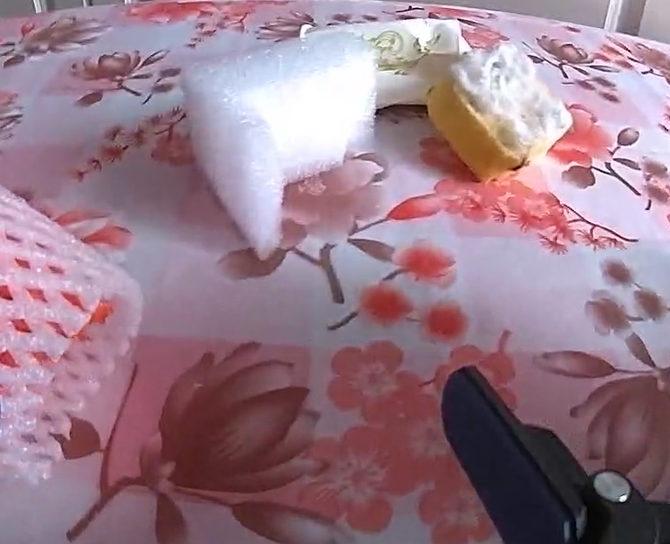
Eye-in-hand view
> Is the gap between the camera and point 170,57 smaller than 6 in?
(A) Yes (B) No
B
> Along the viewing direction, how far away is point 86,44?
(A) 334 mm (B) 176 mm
A
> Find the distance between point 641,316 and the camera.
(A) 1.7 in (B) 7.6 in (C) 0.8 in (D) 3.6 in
B
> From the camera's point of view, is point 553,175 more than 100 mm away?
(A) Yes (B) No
A
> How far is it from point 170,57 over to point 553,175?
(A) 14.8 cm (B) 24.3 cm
B
